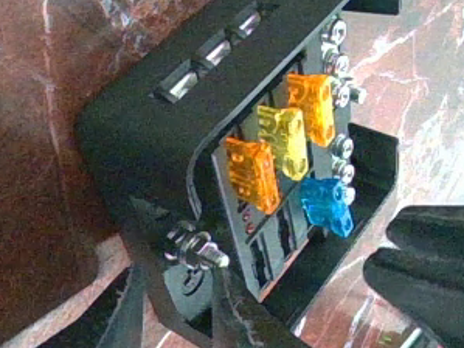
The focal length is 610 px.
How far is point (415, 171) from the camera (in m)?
0.320
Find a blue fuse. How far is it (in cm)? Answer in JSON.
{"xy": [323, 194], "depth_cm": 16.5}
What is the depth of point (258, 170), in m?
0.132
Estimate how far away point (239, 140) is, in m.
0.135
